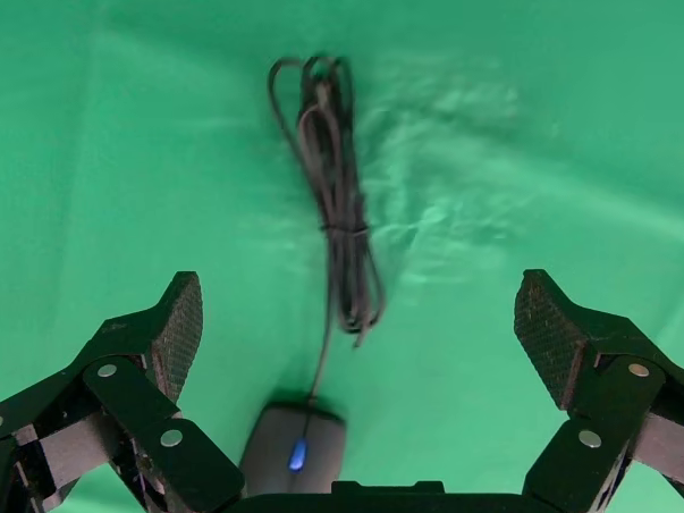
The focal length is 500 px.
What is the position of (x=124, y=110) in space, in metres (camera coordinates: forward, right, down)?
(0.224, -0.100, -0.067)

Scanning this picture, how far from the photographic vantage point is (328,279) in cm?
25.9

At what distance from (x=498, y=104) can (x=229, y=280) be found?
0.16 m

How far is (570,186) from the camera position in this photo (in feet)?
0.83

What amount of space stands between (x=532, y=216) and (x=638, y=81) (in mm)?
79

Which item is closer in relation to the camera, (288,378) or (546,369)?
(546,369)

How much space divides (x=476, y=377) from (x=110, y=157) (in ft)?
0.75

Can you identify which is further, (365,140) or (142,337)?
(365,140)

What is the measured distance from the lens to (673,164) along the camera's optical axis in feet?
0.84

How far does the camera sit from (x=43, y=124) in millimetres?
223

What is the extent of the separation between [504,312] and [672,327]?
0.331ft

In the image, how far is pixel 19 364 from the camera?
26.1cm

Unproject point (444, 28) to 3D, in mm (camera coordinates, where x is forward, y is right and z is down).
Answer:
(226, 46, -103)

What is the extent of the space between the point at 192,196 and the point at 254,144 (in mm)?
40

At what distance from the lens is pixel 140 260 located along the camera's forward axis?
9.75 inches

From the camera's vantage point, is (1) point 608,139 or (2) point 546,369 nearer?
(2) point 546,369

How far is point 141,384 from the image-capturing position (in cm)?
9.4

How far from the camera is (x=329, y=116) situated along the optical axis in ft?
0.75

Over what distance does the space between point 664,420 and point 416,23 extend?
18.9 cm

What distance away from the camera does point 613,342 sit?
4.35 inches

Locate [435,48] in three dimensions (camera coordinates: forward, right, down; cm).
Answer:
(22.8, 4.2, -9.5)
